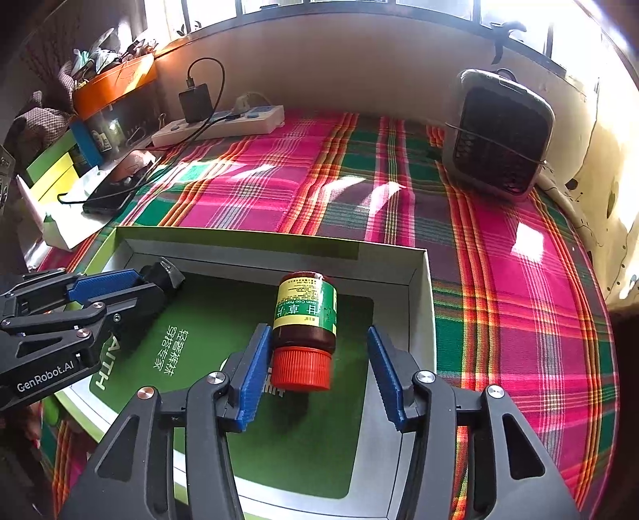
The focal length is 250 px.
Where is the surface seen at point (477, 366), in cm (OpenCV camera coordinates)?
(9.7, 6.0, 11.8)

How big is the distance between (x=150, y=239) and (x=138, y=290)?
0.212ft

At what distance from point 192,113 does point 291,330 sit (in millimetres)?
424

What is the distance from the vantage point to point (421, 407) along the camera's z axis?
6.5 centimetres

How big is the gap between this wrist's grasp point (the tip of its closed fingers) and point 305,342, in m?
0.027

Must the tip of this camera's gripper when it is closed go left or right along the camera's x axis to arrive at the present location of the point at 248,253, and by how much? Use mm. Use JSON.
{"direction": "left", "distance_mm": 45}

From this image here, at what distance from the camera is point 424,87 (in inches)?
11.63

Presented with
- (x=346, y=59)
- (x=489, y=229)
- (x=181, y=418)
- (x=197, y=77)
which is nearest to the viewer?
(x=181, y=418)

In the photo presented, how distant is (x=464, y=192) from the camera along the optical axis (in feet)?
0.719

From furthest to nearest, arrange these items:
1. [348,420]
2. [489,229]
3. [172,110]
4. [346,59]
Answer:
[172,110] > [346,59] > [489,229] > [348,420]

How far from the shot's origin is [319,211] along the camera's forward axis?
20.4 centimetres

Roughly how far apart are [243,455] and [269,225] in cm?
16.6

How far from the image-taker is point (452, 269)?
0.162 metres

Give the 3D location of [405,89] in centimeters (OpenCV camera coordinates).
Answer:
(14.6, -29.8, 31.0)

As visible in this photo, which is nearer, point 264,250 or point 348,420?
point 348,420

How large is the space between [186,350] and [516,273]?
25.4cm

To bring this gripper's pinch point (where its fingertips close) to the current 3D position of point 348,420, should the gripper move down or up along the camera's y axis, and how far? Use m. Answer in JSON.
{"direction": "down", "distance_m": 0.041}

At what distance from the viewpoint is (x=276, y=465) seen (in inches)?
3.69

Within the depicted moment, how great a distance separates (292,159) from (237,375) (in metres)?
0.245

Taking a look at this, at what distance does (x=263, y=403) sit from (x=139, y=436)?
3.08 inches

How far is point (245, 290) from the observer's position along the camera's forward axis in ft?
0.517

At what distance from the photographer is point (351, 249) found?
136 millimetres

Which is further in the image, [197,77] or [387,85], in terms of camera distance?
[197,77]

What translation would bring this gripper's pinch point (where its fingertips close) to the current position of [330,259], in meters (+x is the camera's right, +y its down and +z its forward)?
(0.007, -0.042, 0.015)

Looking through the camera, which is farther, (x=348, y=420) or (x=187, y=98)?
(x=187, y=98)

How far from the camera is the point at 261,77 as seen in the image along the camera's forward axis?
0.355 metres

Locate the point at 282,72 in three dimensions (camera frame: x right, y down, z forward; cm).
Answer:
(-6.5, -35.8, 34.1)
